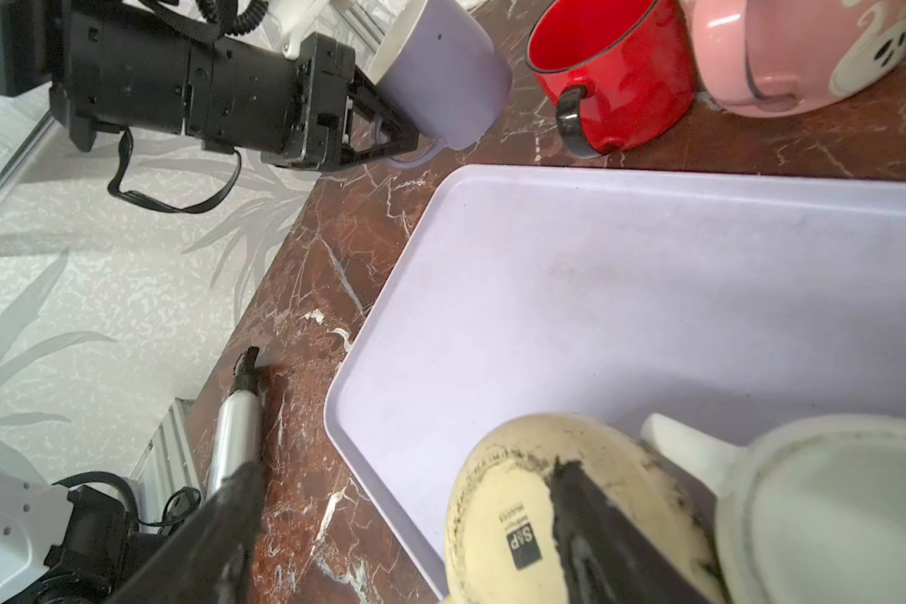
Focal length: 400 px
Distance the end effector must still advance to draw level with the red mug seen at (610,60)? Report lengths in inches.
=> 7.5 inches
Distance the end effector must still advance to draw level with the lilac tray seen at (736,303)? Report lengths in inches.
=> 4.1 inches
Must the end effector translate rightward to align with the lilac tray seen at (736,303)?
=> yes
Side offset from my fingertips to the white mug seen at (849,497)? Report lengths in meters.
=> 0.097 meters right
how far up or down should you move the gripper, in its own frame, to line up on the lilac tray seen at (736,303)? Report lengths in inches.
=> 0.9 inches down
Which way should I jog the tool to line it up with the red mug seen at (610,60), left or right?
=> right
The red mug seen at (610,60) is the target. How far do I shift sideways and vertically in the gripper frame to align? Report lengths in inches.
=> 4.9 inches right, 3.0 inches up
